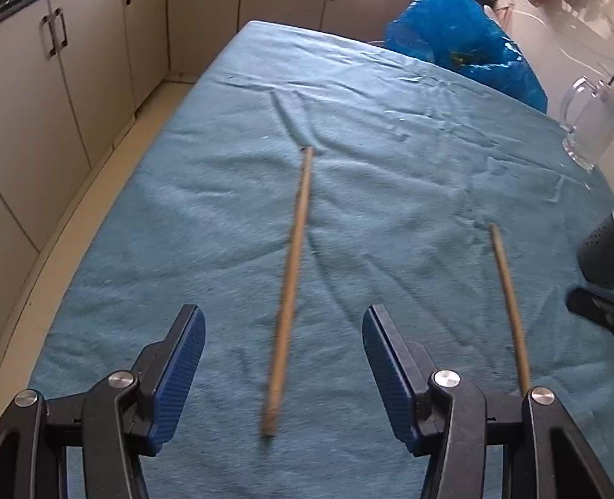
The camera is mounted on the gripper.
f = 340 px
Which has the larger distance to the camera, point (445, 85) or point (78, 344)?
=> point (445, 85)
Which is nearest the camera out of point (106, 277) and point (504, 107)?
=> point (106, 277)
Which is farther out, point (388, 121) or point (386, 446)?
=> point (388, 121)
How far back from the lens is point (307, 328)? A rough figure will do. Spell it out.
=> twenty-two centimetres
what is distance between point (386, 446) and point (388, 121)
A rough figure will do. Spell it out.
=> thirty-three centimetres
